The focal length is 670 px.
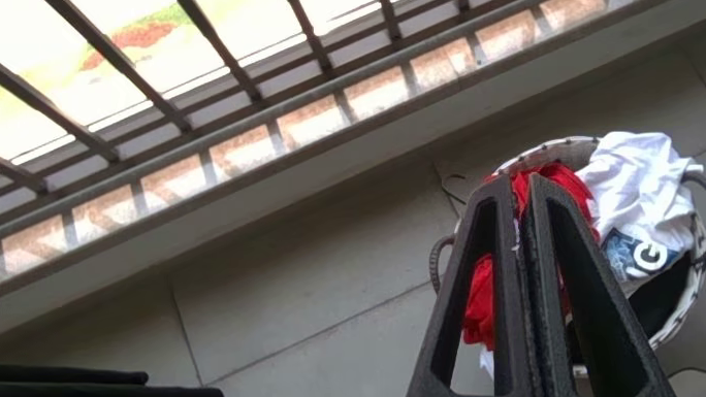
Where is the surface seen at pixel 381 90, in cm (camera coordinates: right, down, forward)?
(5.4, -20.2, 126.4)

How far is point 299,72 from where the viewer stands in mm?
1262

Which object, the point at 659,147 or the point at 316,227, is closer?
the point at 659,147

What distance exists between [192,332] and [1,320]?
0.36m

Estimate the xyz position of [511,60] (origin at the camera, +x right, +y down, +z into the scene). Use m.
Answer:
(0.299, -0.263, 1.251)

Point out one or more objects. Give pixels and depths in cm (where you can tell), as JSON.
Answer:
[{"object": "laundry basket", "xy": [686, 288], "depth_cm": 92.5}, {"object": "white shirt", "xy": [638, 191], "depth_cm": 98.0}, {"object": "garment", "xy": [479, 299]}]

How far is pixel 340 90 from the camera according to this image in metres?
1.27

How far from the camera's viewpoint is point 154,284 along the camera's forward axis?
5.066 ft

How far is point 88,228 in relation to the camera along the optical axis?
4.185 ft

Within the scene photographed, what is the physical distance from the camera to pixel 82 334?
5.073 ft

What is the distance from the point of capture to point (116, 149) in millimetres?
1251

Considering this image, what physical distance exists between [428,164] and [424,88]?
0.28m

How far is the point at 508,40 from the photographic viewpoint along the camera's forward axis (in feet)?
4.11

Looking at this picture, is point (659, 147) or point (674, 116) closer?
point (659, 147)

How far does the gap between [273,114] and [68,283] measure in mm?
531

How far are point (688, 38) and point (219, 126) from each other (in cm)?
103.2

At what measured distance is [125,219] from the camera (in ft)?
4.16
